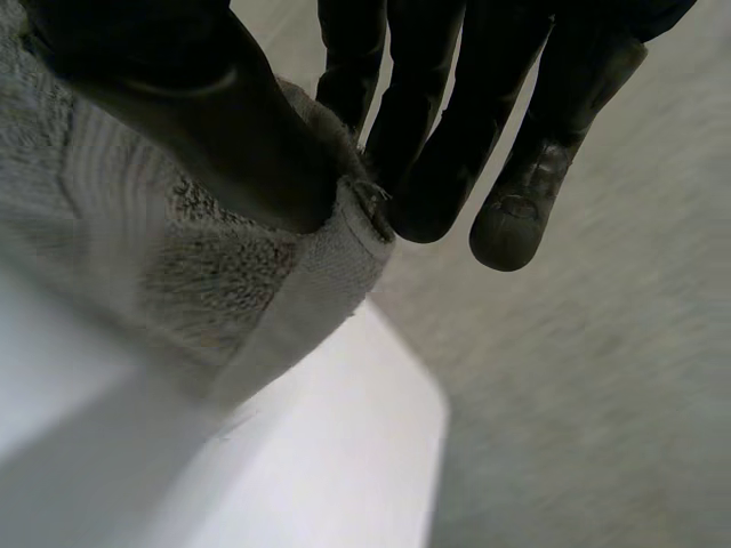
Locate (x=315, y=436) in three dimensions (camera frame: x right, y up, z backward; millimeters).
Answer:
(-46, -169, -457)

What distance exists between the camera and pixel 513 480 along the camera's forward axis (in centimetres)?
78.3

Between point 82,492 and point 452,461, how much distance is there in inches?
26.01

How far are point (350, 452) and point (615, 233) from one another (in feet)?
1.57

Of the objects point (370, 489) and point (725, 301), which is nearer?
point (370, 489)

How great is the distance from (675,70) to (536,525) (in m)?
0.75

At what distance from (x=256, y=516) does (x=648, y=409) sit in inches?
24.64

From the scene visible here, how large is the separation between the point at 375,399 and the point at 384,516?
154 mm

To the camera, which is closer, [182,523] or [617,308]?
[182,523]

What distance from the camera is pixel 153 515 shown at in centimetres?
29.9

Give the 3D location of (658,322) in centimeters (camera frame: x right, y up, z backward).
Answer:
(43.5, -7.7, -65.4)

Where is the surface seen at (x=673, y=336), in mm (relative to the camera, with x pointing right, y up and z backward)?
(457, -97, -653)

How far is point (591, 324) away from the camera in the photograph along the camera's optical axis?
682 mm

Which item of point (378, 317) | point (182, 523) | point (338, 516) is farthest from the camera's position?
point (378, 317)

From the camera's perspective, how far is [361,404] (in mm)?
559

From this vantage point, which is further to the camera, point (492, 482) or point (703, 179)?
point (492, 482)

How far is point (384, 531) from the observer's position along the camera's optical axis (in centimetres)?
45.3

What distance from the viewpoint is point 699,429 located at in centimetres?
67.5

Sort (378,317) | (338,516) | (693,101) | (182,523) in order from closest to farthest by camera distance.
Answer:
(182,523) → (338,516) → (693,101) → (378,317)

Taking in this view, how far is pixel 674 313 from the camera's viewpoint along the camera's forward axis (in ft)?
2.11

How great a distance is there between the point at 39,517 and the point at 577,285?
2.193 feet

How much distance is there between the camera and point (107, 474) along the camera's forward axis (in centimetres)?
29.5

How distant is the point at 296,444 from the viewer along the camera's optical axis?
429 mm
